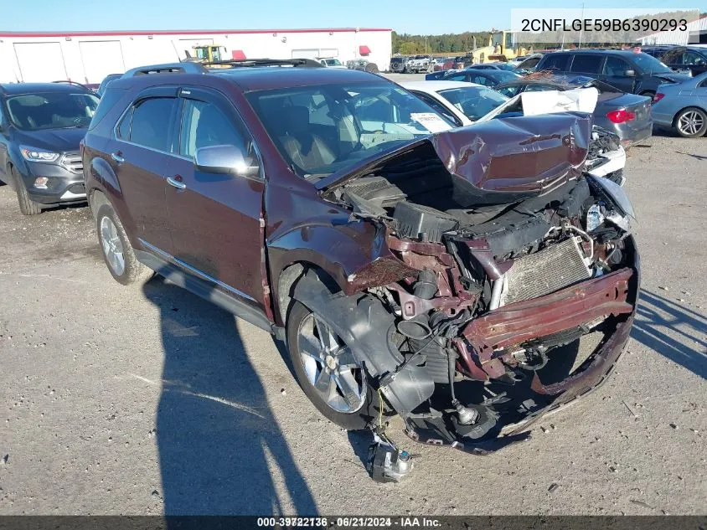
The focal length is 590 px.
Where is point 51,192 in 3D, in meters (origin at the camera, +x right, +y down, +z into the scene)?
(-4.36, -1.05, 8.55)

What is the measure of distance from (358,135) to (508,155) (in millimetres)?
1386

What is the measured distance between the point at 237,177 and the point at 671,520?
3.06 metres

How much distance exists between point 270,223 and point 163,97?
72.6 inches

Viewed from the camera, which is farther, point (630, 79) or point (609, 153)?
point (630, 79)

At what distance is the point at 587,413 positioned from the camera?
11.8 ft

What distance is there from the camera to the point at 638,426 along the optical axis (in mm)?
3415

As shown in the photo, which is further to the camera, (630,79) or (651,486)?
(630,79)

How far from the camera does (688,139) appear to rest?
12.9m

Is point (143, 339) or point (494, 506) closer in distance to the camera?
point (494, 506)

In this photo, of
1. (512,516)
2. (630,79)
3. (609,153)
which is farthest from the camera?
(630,79)

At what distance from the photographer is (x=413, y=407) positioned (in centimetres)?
304

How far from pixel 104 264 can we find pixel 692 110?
40.3 ft

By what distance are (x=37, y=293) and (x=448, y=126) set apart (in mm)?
4385

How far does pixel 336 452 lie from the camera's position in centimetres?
337

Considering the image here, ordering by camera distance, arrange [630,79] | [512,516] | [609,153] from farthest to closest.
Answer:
1. [630,79]
2. [609,153]
3. [512,516]

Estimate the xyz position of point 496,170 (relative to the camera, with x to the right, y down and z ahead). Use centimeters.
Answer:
(76, -50, 314)

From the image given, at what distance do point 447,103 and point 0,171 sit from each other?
735cm

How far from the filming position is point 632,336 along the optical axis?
441 centimetres

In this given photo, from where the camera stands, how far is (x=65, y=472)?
3.34 metres

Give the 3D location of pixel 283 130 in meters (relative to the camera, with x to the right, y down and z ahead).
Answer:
(-0.46, -0.89, 3.92)

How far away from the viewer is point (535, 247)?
345 cm

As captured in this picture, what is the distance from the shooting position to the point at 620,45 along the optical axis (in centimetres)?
4236
